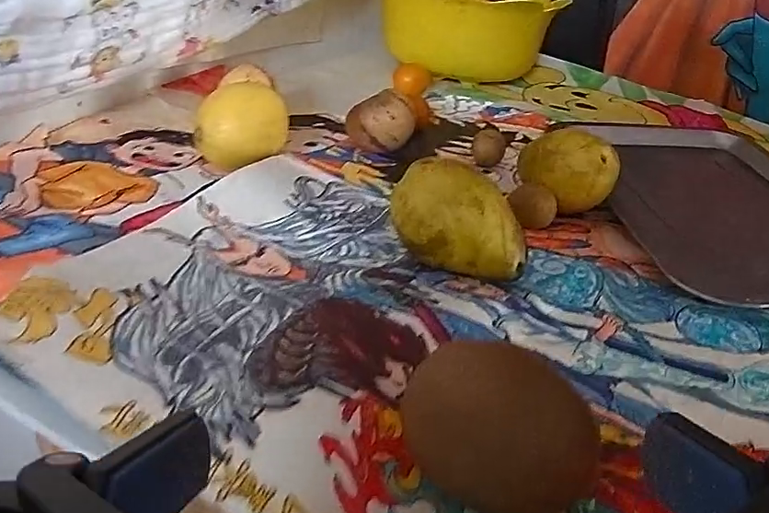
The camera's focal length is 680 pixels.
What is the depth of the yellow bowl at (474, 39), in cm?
70.5
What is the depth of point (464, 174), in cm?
32.1
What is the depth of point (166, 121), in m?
0.477
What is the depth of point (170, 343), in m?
0.232
